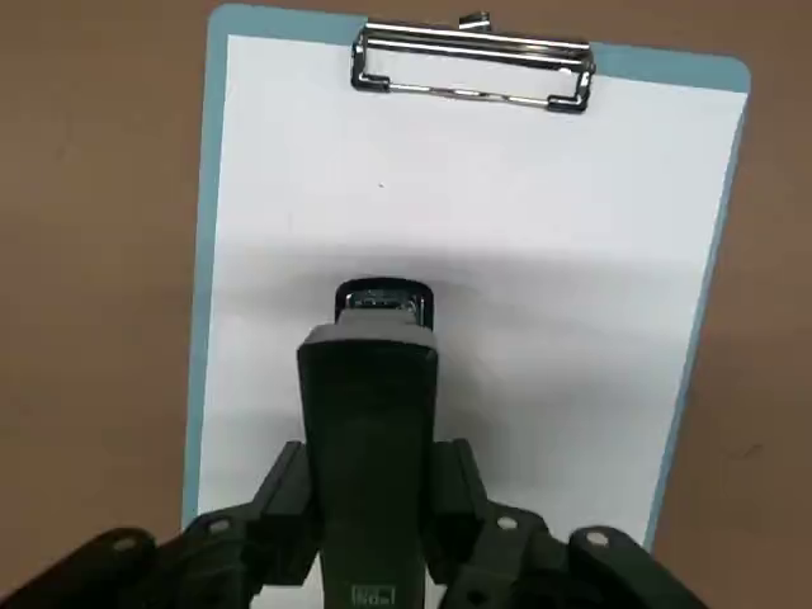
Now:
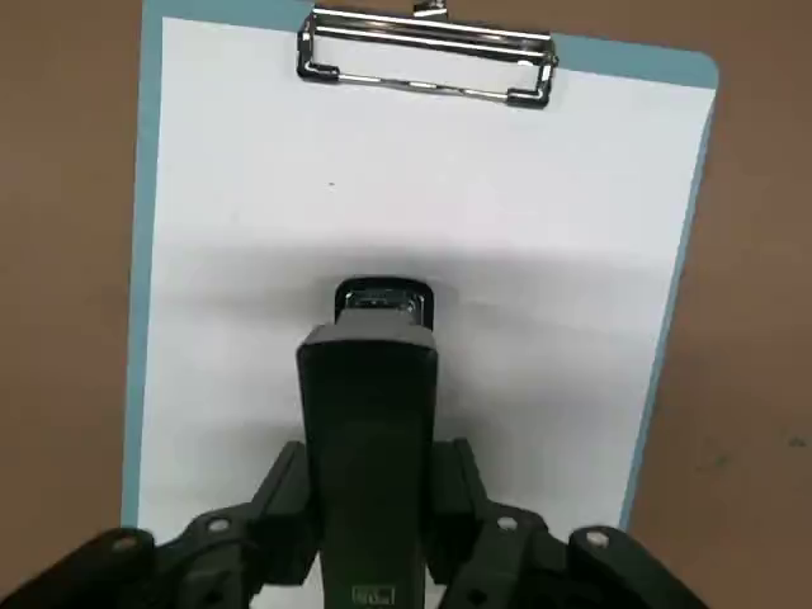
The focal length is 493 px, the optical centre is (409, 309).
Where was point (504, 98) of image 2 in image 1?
[544, 104]
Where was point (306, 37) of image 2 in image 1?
[359, 50]
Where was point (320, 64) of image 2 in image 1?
[372, 74]
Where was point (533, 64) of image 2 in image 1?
[572, 71]
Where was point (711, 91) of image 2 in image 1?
[742, 95]
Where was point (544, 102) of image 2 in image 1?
[583, 107]
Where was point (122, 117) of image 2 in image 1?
[188, 126]
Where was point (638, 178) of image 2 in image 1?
[672, 179]
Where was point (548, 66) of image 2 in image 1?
[587, 73]
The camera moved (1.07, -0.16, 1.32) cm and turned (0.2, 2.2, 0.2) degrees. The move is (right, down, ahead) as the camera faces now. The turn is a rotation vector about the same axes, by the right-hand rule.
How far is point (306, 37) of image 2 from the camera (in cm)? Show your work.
Same point in image 1: (359, 50)
Lens distortion: small
With the camera's turn undone = (359, 50) rotated by (-0.2, -2.2, -0.2) degrees = (339, 51)
Parallax in x = 339 - 306 = 33 px
Pixels from centre = 339 - 409 = -70 px
Depth = (focal length * move right - pixels from centre * move ahead) / parallax = (493 * 1.07 - (-70) * 1.32) / 33 = (527.51 - (-92.4)) / 33 = 619.91 / 33 = 18.8 cm
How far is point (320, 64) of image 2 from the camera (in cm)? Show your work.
Same point in image 1: (372, 74)
Lens distortion: small
With the camera's turn undone = (372, 74) rotated by (-0.2, -2.2, -0.2) degrees = (352, 75)
Parallax in x = 352 - 320 = 32 px
Pixels from centre = 352 - 409 = -57 px
Depth = (focal length * move right - pixels from centre * move ahead) / parallax = (493 * 1.07 - (-57) * 1.32) / 32 = (527.51 - (-75.24)) / 32 = 602.75 / 32 = 18.8 cm
